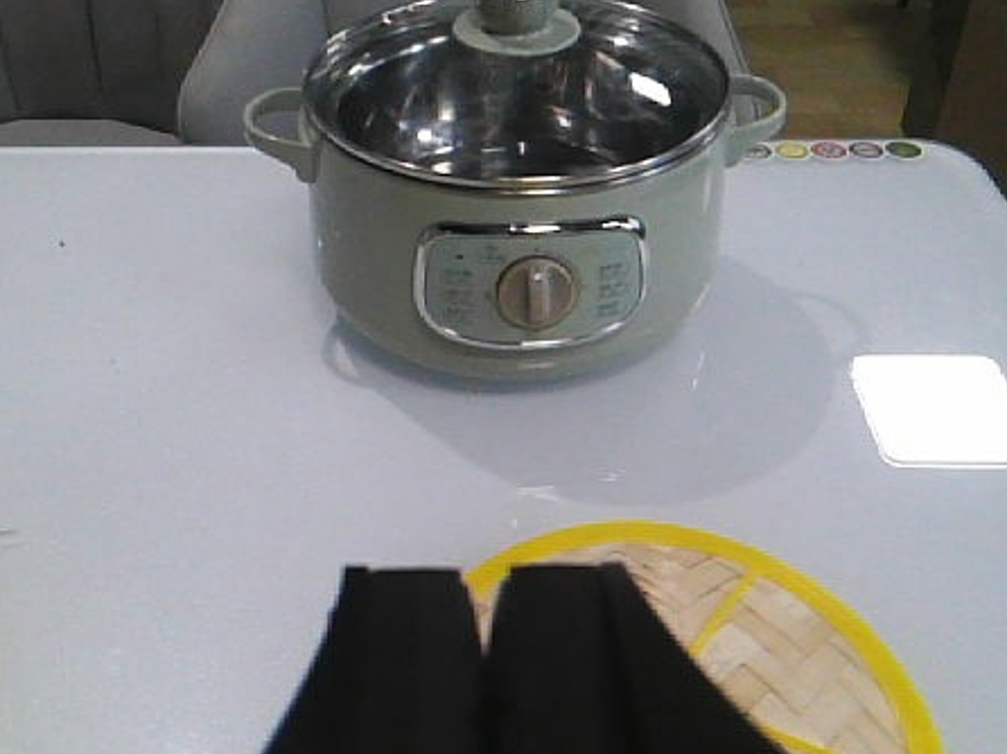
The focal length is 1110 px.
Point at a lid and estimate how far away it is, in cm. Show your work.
Location: (513, 86)
Opposite edges: (308, 79), (725, 79)
Size in pixels = 725 − 308 = 417 px
Real size ≈ 23.2 cm
Distance = focal length × real size ÷ size in pixels = 1110 × 23.2 ÷ 417 = 61.8 cm
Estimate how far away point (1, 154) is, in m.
0.849
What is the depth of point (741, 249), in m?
0.748
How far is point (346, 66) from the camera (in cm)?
62.6
